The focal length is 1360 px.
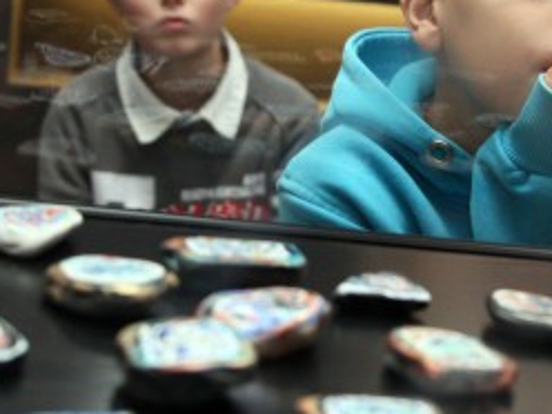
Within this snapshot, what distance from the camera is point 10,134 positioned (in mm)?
1362

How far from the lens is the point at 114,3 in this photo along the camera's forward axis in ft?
4.26

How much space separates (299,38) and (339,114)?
0.33ft

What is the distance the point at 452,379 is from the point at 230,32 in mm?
621

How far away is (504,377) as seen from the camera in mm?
750

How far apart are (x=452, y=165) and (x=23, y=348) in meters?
0.52

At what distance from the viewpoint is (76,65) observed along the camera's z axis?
132 centimetres

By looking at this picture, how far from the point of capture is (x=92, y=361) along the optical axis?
761mm

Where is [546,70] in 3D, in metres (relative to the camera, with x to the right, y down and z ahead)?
(0.22, -0.11, 1.10)

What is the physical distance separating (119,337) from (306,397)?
11 cm

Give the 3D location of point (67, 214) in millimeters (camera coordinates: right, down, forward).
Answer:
(-143, 6, 960)

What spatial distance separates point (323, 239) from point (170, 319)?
0.84 feet

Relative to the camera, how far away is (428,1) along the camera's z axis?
119 cm

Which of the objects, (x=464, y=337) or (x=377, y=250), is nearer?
(x=464, y=337)

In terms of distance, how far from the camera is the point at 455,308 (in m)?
0.89

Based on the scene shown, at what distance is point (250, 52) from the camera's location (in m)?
1.29

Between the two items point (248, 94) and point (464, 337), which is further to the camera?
point (248, 94)

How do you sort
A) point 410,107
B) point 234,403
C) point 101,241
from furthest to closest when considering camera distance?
point 410,107 → point 101,241 → point 234,403

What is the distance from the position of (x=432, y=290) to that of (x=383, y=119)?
0.97 ft

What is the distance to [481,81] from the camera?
1.15 m

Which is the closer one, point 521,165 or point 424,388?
point 424,388

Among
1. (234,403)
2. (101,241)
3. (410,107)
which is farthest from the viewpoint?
(410,107)

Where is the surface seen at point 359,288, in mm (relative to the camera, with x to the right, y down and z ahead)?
(53, 51, 859)
